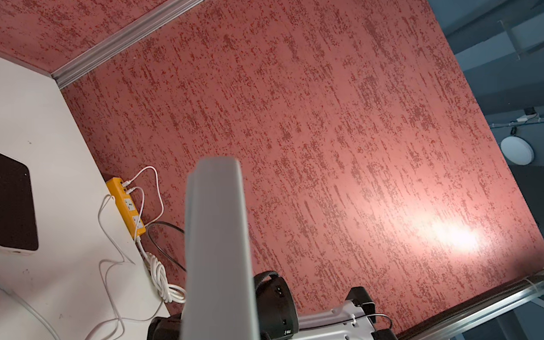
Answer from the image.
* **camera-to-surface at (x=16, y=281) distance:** 33.0 cm
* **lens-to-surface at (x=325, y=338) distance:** 40.3 cm
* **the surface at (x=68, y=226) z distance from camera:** 47.5 cm
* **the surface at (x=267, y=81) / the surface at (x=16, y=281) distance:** 66.8 cm
